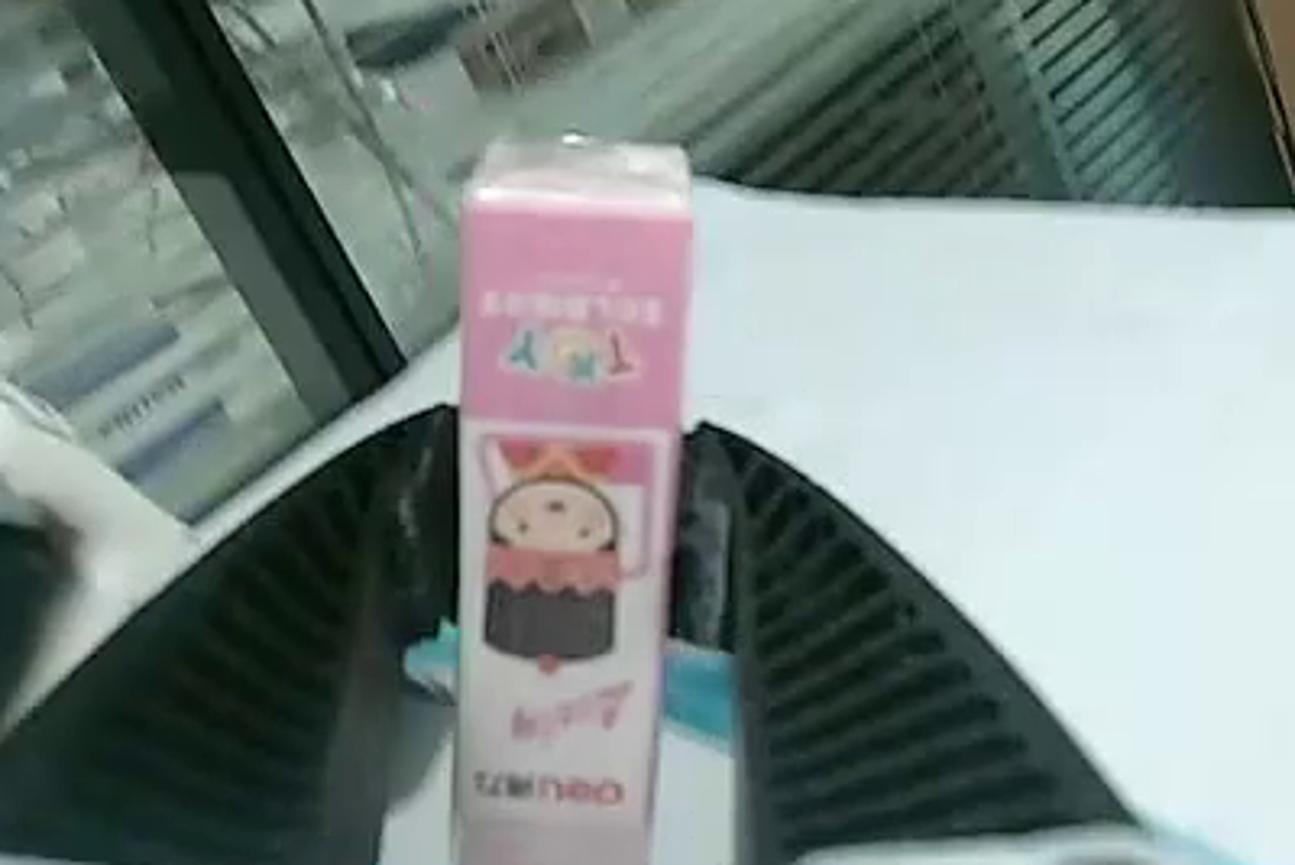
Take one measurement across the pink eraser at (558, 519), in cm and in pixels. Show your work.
Physical size ≈ 1.8 cm
Edge pixels: (462, 518), (672, 521)
Size in pixels = sqrt((672 - 462)^2 + (521 - 518)^2) = 210 px
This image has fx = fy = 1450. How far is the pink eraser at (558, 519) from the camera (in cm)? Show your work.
Distance from the camera = focal length * physical size / size in pixels = 1450 * 1.8 / 210 = 12.4 cm
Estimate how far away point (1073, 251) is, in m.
0.579
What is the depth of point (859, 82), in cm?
99.6
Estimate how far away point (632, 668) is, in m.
0.130
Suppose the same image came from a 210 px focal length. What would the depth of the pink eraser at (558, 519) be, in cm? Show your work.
Distance from the camera = focal length * physical size / size in pixels = 210 * 1.8 / 210 = 1.8 cm
